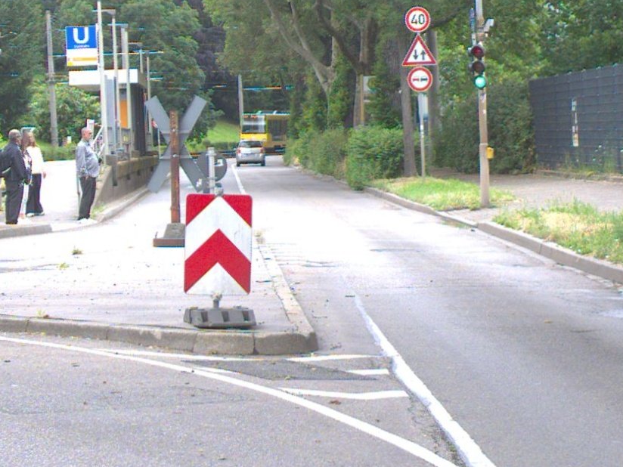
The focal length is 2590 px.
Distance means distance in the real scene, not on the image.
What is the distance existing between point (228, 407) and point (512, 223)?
1014 inches

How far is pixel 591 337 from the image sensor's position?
2039 centimetres

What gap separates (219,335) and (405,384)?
2.40 m

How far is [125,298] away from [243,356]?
480 cm

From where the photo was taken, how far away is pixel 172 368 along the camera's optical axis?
677 inches

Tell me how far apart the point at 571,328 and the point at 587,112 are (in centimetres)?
4596

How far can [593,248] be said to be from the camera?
32.1m

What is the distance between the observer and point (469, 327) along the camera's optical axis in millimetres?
21289

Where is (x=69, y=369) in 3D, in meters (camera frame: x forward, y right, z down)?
(17.13, -1.60, 0.89)

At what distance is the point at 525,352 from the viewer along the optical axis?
1900 centimetres

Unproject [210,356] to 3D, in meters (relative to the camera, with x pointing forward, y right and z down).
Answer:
(18.77, -0.73, 0.88)

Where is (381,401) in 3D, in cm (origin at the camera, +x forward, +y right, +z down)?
(1535, 41, 98)

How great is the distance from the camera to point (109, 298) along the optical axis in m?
23.2

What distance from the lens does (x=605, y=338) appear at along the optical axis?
20346 millimetres

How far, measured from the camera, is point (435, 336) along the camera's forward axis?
20498 mm

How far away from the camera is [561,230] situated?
117 ft
